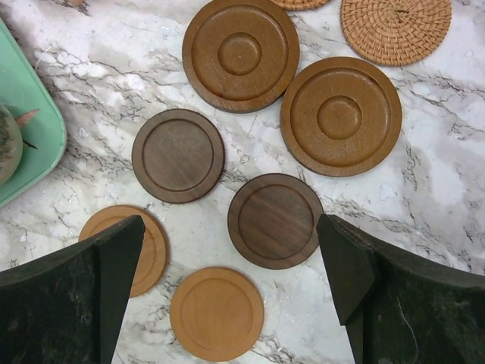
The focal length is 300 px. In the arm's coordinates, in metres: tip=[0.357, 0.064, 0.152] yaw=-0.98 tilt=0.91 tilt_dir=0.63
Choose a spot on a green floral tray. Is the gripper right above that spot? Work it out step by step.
Green floral tray: at (24, 94)
Going straight down, the gripper lands at: (242, 207)
Offset right in the picture ≈ -0.216 m
Offset up in the picture ≈ 0.112 m
Picture right, in the arm's axes = (cos(yaw), sin(yaw)) = (cos(-0.98), sin(-0.98)) = (0.557, -0.830)
Picture up, in the arm's axes = (-sin(yaw), cos(yaw)) = (0.830, 0.557)
Move = offset right × picture right + offset up × picture up = -0.216 × (0.557, -0.830) + 0.112 × (0.830, 0.557) = (-0.027, 0.242) m
Goal = tip + move = (0.357, 0.064) + (-0.027, 0.242) = (0.330, 0.306) m
Distance to move = √((-0.027)² + 0.242²) = 0.244 m
Lined up (within 0.02 m)? 0.244 ≥ 0.02, so no
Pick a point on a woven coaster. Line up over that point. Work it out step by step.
Woven coaster: at (391, 32)
Going straight down, the gripper lands at: (242, 207)
Offset right in the picture ≈ 0.139 m
Offset up in the picture ≈ 0.160 m
Picture right, in the arm's axes = (cos(yaw), sin(yaw)) = (cos(-0.98), sin(-0.98)) = (0.557, -0.830)
Picture up, in the arm's axes = (-sin(yaw), cos(yaw)) = (0.830, 0.557)
Move = offset right × picture right + offset up × picture up = 0.139 × (0.557, -0.830) + 0.160 × (0.830, 0.557) = (0.210, -0.026) m
Goal = tip + move = (0.357, 0.064) + (0.210, -0.026) = (0.567, 0.038) m
Distance to move = √(0.210² + (-0.026)²) = 0.212 m
Lined up to begin with (within 0.02 m)? 0.212 ≥ 0.02, so no
